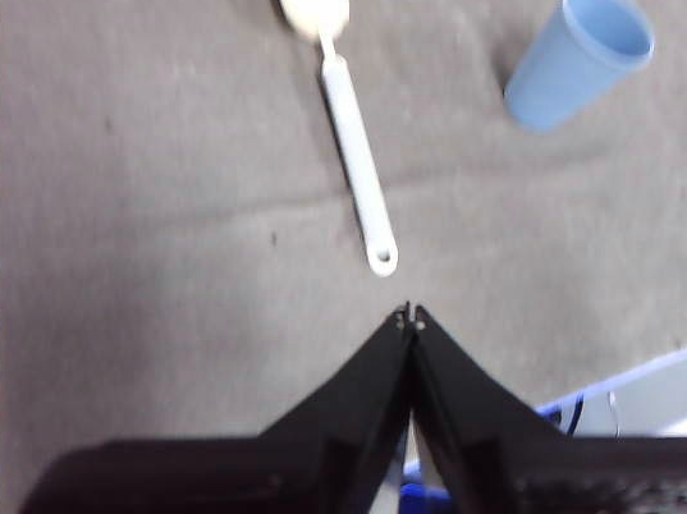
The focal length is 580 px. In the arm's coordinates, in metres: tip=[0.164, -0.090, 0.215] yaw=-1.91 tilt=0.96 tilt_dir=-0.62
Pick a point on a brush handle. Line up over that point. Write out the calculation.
Brush handle: pixel (370, 206)
Spot straight below the gripper: (260, 459)
Gap right in the image ≈ 0.050 m
Gap up in the image ≈ 0.156 m
Image right, in the arm's axes = (cos(yaw), sin(yaw)) = (cos(-1.91), sin(-1.91)) = (-0.333, -0.943)
Image up, in the arm's axes = (-sin(yaw), cos(yaw)) = (0.943, -0.333)
Move = gap right · image right + gap up · image up = 0.050 · (-0.333, -0.943) + 0.156 · (0.943, -0.333) = (0.130, -0.099) m
Target = tip + move = (0.164, -0.090) + (0.130, -0.099) = (0.294, -0.189) m
Distance to move = √(0.130² + (-0.099)²) = 0.163 m
Lined up before moving (within 0.02 m)? 0.163 ≥ 0.02, so no
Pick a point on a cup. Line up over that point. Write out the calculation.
Cup: pixel (569, 69)
Spot straight below the gripper: (260, 459)
Gap right in the image ≈ 0.184 m
Gap up in the image ≈ 0.271 m
Image right, in the arm's axes = (cos(yaw), sin(yaw)) = (cos(-1.91), sin(-1.91)) = (-0.333, -0.943)
Image up, in the arm's axes = (-sin(yaw), cos(yaw)) = (0.943, -0.333)
Move = gap right · image right + gap up · image up = 0.184 · (-0.333, -0.943) + 0.271 · (0.943, -0.333) = (0.194, -0.264) m
Target = tip + move = (0.164, -0.090) + (0.194, -0.264) = (0.358, -0.354) m
Distance to move = √(0.194² + (-0.264)²) = 0.328 m
Lined up before moving (within 0.02 m)? 0.328 ≥ 0.02, so no
